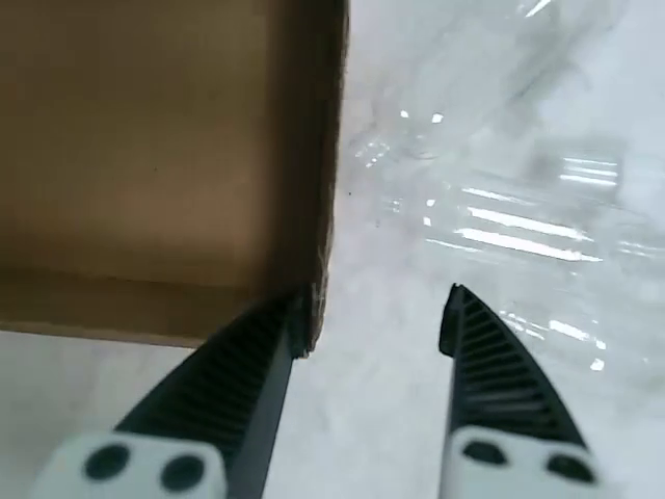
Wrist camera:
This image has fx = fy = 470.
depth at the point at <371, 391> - 0.223 m
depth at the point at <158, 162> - 0.206 m
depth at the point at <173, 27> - 0.195 m
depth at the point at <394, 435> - 0.227 m
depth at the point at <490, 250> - 0.212 m
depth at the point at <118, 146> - 0.205 m
